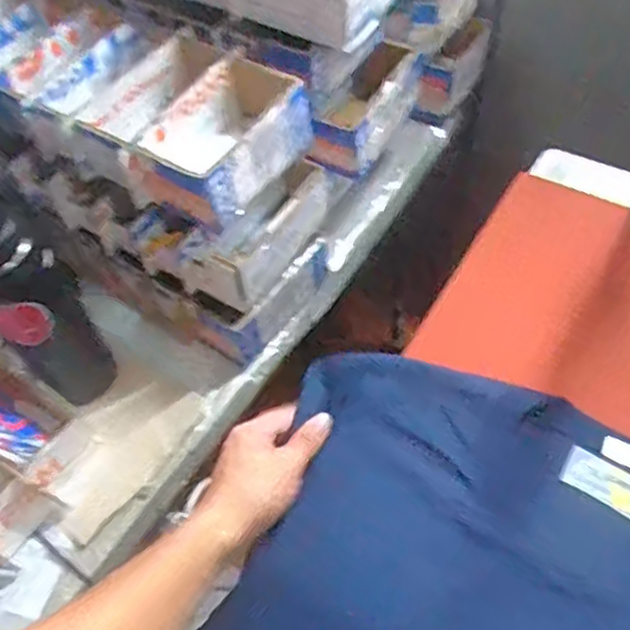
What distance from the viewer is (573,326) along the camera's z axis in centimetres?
59.2

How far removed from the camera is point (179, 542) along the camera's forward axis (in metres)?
0.462

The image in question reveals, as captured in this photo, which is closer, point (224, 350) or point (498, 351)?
point (498, 351)

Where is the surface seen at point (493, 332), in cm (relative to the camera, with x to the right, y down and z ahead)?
(15.7, 1.5, 59.5)

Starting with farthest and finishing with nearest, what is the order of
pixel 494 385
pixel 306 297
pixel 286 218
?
pixel 306 297 > pixel 286 218 > pixel 494 385

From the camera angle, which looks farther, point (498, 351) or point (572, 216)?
point (572, 216)

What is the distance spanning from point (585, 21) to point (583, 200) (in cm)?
29.4

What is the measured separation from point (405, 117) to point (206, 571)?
59.9cm

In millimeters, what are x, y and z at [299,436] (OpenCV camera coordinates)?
(-12, 97, 540)

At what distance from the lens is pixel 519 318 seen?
597 mm

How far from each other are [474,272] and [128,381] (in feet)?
1.299

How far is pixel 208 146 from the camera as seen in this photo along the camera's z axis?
27.84 inches

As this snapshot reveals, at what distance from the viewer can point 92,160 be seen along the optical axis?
681mm

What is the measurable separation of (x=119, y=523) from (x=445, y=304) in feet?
1.234

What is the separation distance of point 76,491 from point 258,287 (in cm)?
27.1

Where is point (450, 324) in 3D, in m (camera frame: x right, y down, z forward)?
(0.120, 0.009, 0.598)

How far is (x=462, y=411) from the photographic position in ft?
1.762

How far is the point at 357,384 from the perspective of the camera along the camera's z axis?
0.543 metres

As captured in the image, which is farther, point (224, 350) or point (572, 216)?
point (224, 350)

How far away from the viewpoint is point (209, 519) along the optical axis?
0.473 m

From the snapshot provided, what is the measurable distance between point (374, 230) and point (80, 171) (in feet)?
1.224

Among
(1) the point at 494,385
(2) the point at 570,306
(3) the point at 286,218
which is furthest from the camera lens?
(3) the point at 286,218

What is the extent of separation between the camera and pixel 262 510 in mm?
489
